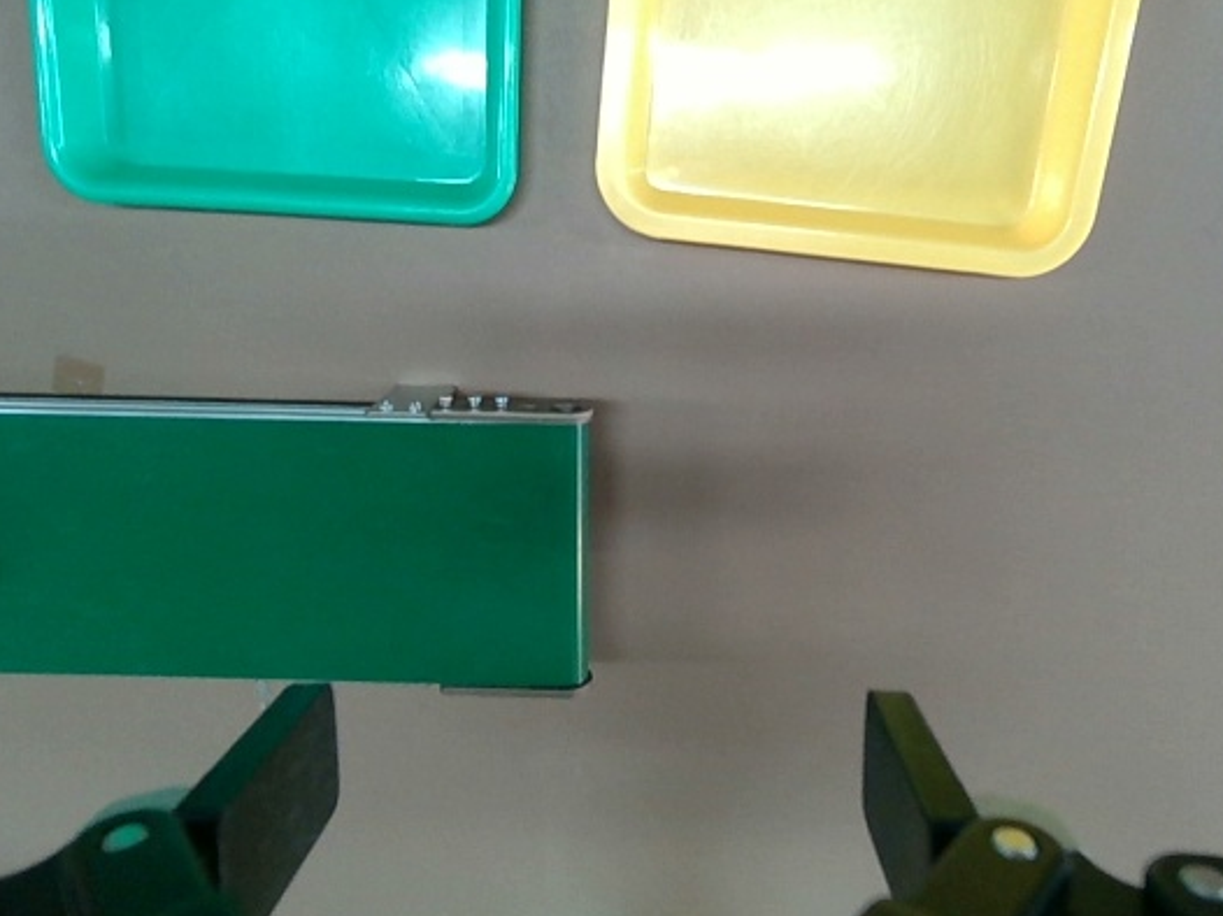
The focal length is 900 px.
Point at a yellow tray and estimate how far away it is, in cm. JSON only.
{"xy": [873, 31], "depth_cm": 48.0}
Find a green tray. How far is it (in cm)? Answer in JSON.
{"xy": [277, 8], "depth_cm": 48.1}
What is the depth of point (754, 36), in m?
0.481
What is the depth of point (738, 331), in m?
0.515
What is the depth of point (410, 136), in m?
0.493
